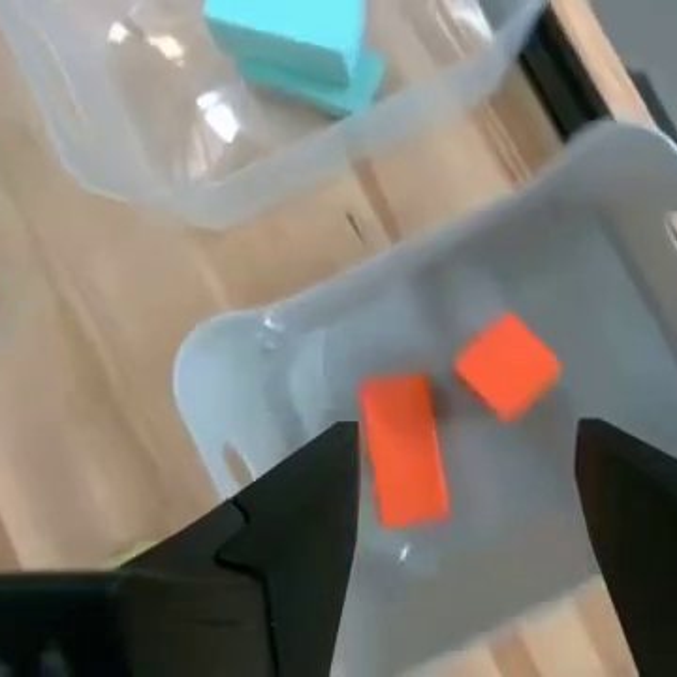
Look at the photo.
range to the red-orange cube at pixel 508,365 from gripper tips: 12.2 cm.
sideways offset of the orange bar at pixel 399,431 from fingertips: Left by 1.9 cm.
gripper approach offset of the orange bar at pixel 399,431: 13.2 cm.
